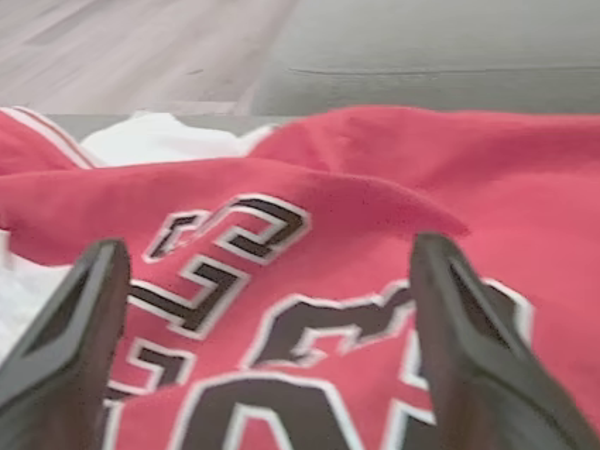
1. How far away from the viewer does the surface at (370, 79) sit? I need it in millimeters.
552
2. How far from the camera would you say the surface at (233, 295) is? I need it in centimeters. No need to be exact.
23
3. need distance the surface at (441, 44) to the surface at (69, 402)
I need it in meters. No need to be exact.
0.51
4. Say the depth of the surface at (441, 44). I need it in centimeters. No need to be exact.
55
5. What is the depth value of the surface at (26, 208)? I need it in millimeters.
270
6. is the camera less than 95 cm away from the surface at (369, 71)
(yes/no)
Yes.
